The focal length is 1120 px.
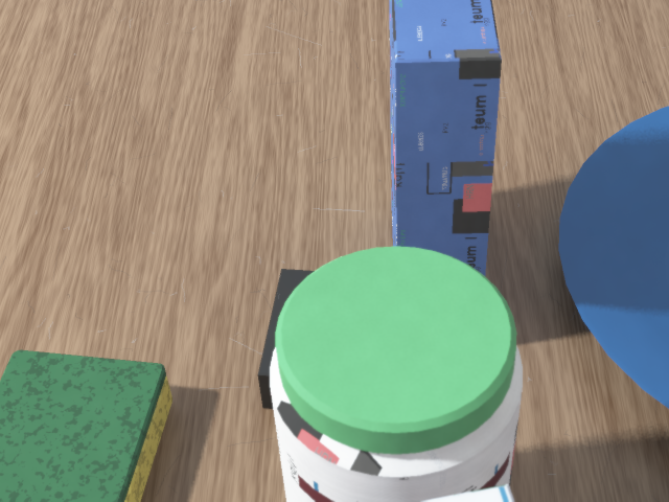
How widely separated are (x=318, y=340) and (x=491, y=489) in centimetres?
10.8

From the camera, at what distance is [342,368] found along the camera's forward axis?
336 mm

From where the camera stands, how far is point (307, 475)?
35.3 cm

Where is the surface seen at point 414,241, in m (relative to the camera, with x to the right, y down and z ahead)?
(0.033, -0.004, 0.463)

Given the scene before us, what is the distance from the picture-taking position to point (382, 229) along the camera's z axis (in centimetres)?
57.4

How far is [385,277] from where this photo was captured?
1.184 feet

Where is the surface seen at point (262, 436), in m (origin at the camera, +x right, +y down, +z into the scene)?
(-0.031, 0.081, 0.488)

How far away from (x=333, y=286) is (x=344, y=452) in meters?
0.06

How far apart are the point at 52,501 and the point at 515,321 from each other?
0.22m

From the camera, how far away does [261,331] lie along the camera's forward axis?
20.88 inches

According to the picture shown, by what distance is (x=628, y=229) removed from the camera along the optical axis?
551 millimetres

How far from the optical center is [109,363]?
488mm

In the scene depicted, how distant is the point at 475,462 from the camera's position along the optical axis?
0.34 m

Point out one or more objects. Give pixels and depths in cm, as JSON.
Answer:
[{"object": "jar", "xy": [395, 380], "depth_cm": 33.2}, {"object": "box", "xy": [443, 124], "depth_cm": 41.9}]

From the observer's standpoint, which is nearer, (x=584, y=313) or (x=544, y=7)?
(x=584, y=313)

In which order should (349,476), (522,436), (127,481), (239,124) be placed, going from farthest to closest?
(239,124), (522,436), (127,481), (349,476)

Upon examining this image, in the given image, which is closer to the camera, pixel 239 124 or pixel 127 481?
pixel 127 481

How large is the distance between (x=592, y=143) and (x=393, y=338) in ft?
1.01
